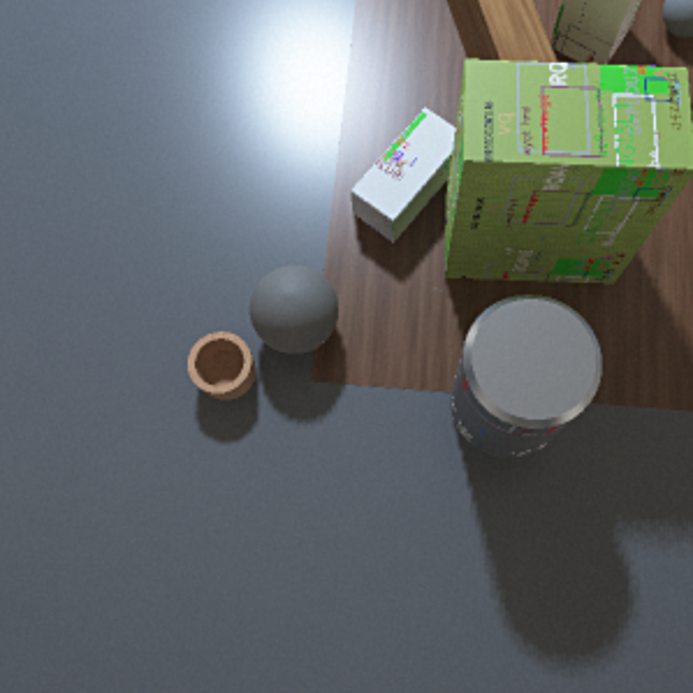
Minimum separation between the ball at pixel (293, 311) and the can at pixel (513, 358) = 83mm
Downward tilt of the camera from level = 73 degrees
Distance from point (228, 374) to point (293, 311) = 75mm
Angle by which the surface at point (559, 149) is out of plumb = 90 degrees
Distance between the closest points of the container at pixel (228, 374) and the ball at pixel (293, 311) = 9mm
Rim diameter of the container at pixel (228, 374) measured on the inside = 31mm
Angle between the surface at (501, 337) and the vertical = 90 degrees
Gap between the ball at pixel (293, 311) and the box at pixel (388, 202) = 57mm
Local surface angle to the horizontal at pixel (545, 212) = 90 degrees
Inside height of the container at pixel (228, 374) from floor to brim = 23mm
